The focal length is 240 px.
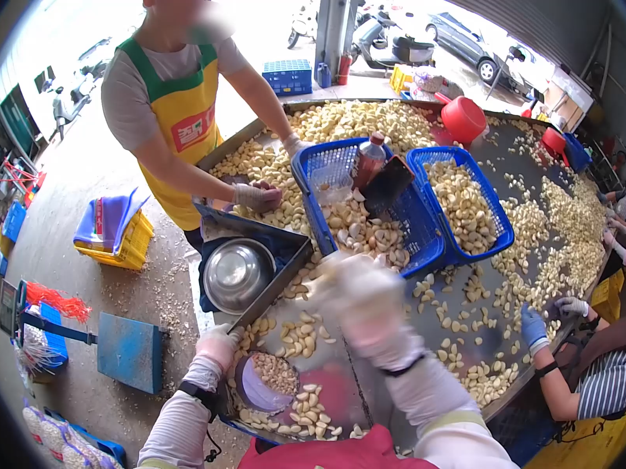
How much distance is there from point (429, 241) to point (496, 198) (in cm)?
27.2

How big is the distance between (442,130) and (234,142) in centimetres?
89.7

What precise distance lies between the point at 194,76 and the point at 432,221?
0.626 meters

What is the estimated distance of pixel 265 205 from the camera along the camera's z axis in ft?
2.080

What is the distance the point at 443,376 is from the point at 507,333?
429 mm

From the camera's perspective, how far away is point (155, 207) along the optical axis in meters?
1.597

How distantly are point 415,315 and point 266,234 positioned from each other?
414 millimetres

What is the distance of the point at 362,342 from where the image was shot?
0.279m

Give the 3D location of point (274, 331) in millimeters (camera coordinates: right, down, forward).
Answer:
(-92, 226, 523)

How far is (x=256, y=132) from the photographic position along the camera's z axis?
2.686 feet

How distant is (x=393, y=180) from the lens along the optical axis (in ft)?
3.209

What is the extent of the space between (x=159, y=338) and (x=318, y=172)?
52.68 inches

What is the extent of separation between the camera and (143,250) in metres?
1.361

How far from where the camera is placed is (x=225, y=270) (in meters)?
0.531

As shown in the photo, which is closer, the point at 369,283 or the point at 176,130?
the point at 369,283

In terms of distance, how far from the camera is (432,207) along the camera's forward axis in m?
0.481

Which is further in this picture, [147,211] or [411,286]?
[147,211]

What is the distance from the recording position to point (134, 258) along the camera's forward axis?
1.243 m

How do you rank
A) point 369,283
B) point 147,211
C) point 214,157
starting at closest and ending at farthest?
point 369,283
point 214,157
point 147,211

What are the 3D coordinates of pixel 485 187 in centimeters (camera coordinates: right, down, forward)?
(48.0, -13.3, 53.5)

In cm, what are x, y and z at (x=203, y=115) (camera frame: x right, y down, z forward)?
(-29.6, -31.2, 53.1)

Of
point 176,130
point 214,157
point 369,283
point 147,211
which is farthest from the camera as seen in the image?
point 147,211

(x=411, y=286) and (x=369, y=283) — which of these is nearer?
(x=369, y=283)
